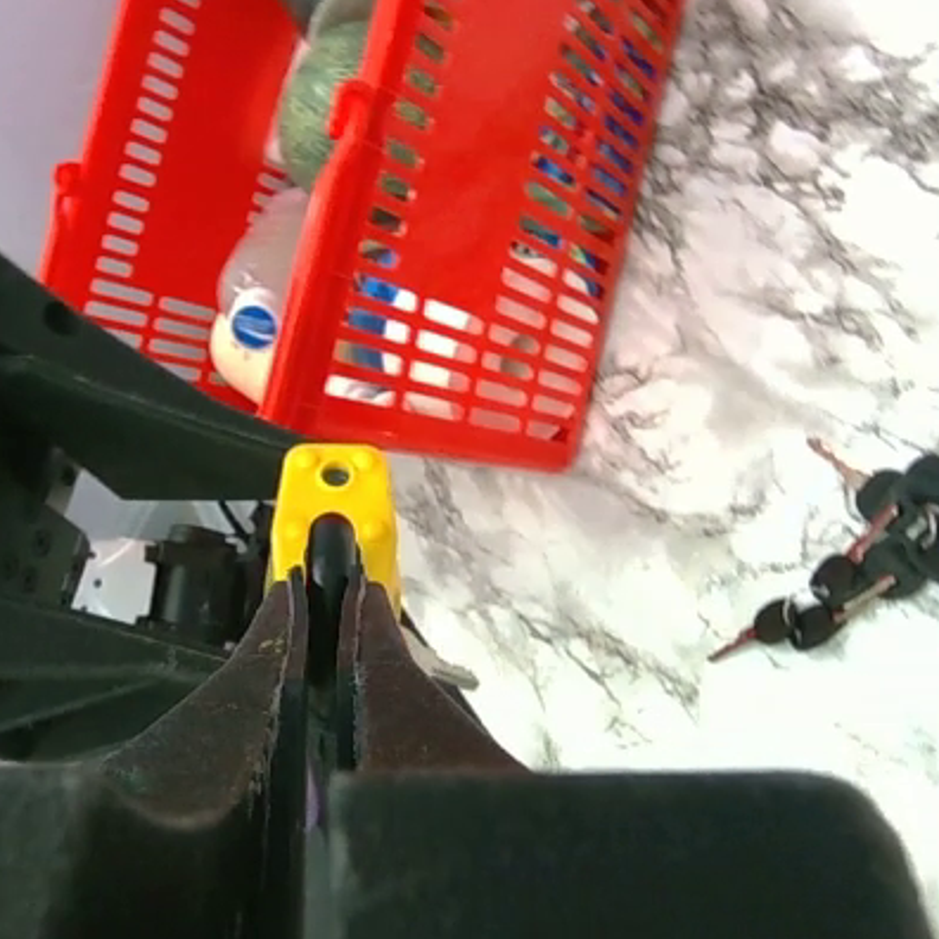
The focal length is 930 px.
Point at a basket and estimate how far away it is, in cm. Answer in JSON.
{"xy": [492, 124], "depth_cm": 45.1}
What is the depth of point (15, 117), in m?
0.703
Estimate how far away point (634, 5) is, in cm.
51.8
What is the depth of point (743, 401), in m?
0.486
